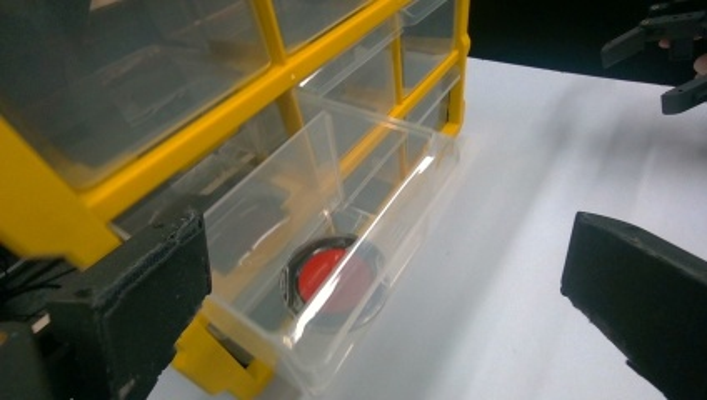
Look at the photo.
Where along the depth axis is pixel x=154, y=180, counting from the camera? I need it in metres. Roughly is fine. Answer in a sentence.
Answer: The distance from the camera to pixel x=154, y=180 is 0.16 metres.
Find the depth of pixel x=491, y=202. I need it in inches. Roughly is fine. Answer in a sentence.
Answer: Along the camera's viewing axis, pixel x=491, y=202 is 16 inches out.
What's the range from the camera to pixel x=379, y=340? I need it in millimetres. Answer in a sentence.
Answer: Pixel x=379, y=340 lies at roughly 308 millimetres from the camera.
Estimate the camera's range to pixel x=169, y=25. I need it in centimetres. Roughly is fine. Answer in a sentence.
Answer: Pixel x=169, y=25 sits 15 centimetres from the camera.
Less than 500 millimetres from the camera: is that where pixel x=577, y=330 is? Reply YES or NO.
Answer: YES.
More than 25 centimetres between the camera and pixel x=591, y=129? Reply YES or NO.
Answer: YES.
